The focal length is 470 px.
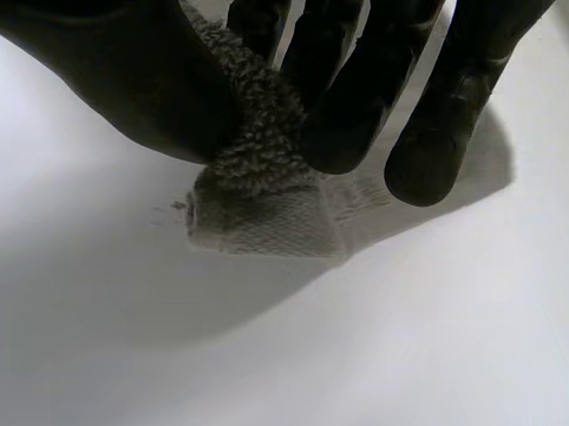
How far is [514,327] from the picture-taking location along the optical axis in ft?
1.154

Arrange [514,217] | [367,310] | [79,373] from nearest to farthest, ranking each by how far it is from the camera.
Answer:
[79,373], [367,310], [514,217]

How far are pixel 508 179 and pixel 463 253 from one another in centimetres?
10.7

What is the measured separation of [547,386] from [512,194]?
155 millimetres

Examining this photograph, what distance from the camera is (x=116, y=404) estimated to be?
218 mm

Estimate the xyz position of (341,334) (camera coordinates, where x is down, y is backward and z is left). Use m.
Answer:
(0.070, -0.272, -0.033)

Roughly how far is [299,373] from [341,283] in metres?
0.058

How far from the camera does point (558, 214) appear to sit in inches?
17.27

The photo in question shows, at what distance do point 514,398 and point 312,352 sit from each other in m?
0.169

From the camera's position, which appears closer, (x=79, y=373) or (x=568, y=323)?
(x=79, y=373)

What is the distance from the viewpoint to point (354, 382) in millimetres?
269

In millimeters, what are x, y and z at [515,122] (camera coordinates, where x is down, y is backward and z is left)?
(-88, -449, -222)

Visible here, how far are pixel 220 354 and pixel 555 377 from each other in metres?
0.275

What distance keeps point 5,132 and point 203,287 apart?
122 mm

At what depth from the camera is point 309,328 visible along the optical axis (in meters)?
0.263

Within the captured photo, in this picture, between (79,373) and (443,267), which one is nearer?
(79,373)

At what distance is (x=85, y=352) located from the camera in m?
0.216

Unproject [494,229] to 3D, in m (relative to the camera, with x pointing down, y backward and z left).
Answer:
(0.013, -0.371, -0.165)

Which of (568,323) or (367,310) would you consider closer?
(367,310)

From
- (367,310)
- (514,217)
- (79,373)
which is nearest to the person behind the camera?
(79,373)

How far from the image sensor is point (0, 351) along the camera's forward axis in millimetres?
201

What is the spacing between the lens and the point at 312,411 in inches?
10.02

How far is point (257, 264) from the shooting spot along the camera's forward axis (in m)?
0.257
